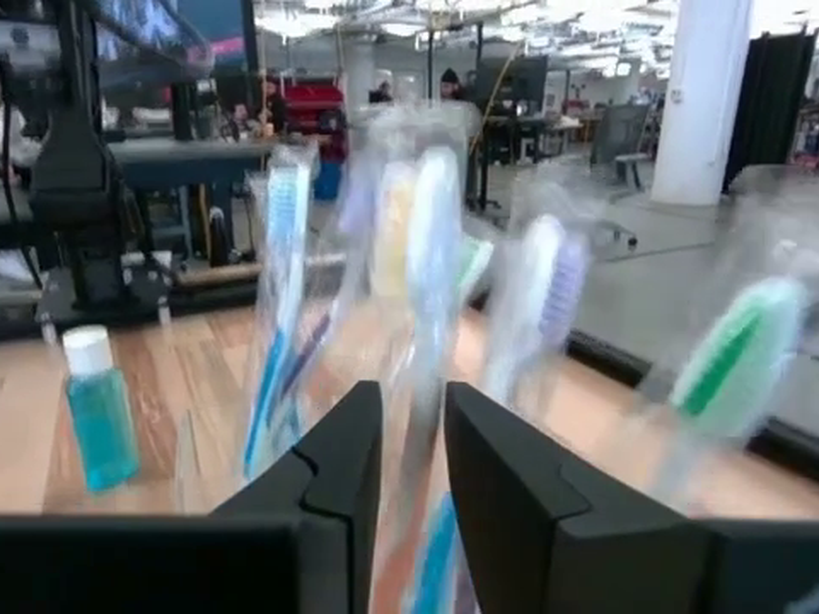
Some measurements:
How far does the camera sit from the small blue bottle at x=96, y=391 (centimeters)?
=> about 30.2 cm
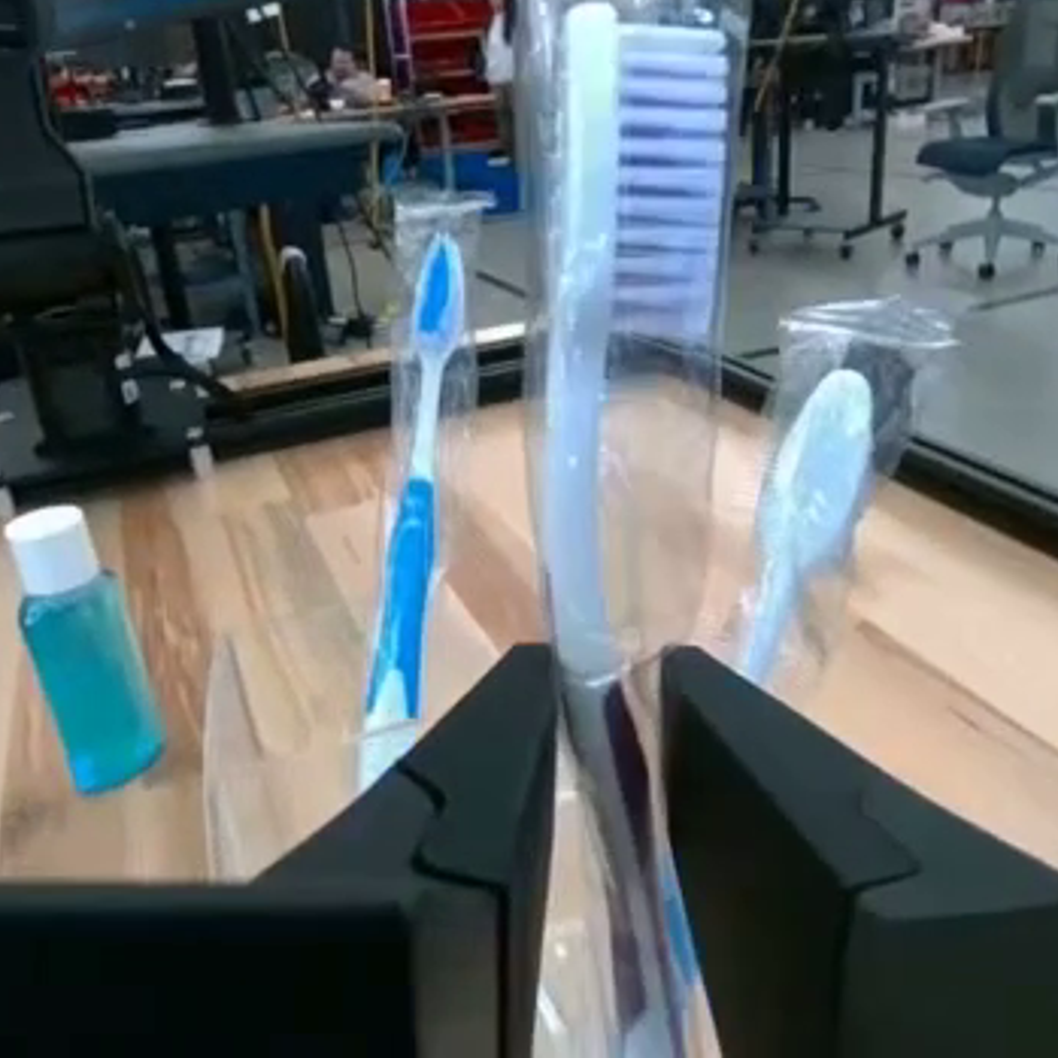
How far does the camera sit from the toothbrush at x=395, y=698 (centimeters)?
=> about 23.8 cm
